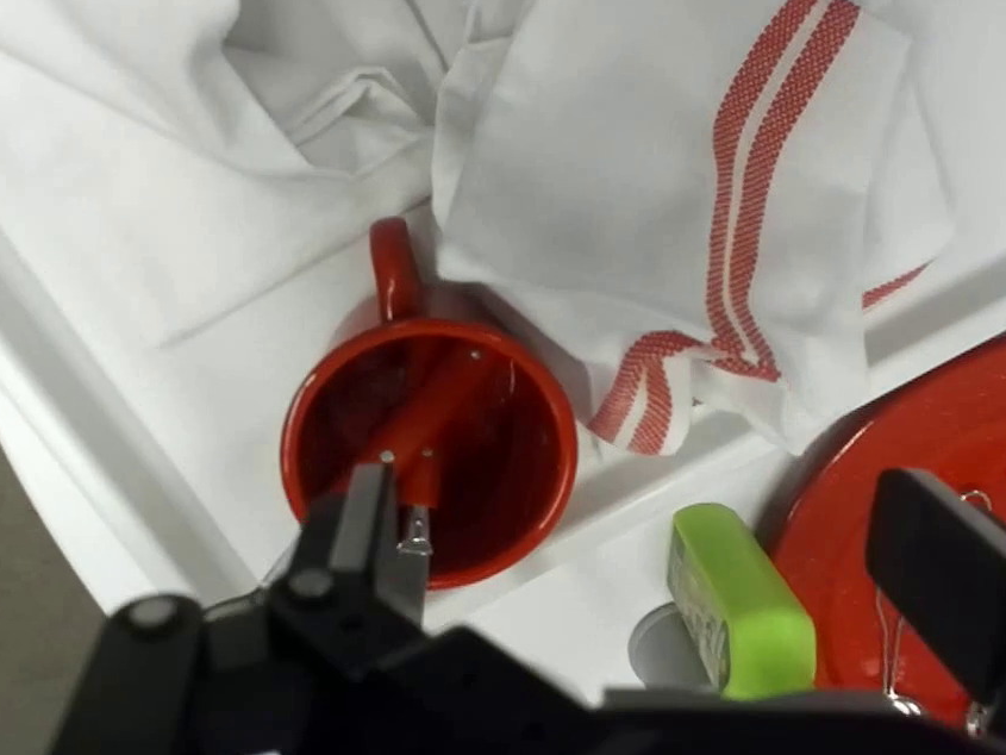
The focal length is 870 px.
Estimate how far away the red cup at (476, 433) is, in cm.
26.4
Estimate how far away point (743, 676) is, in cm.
29.1
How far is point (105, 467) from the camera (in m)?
0.333
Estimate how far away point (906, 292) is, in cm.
33.9
